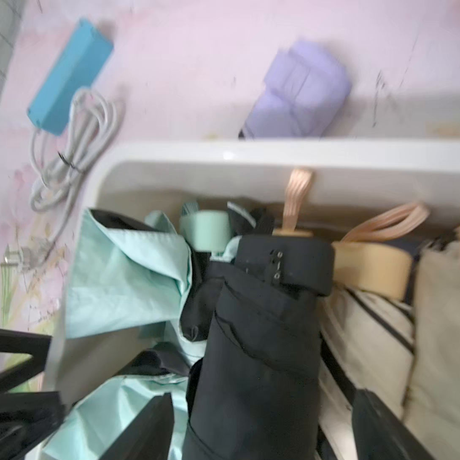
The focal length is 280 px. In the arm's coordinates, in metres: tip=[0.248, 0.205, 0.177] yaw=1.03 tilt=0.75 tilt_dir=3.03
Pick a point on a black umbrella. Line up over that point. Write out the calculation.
Black umbrella: pixel (252, 372)
Where the gripper would land: (275, 396)
Gap right in the image ≈ -0.008 m
Gap up in the image ≈ 0.008 m
Image right, in the arm's axes = (cos(yaw), sin(yaw)) = (cos(1.03), sin(1.03)) = (0.515, 0.857)
Image up, in the arm's axes = (-sin(yaw), cos(yaw)) = (-0.857, 0.515)
Move = gap right · image right + gap up · image up = -0.008 · (0.515, 0.857) + 0.008 · (-0.857, 0.515) = (-0.011, -0.003) m
Goal = tip + move = (0.248, 0.205) + (-0.011, -0.003) = (0.237, 0.202) m
Distance to move = √((-0.011)² + (-0.003)²) = 0.011 m
Lined up before moving (within 0.02 m)? 0.011 < 0.02, so yes
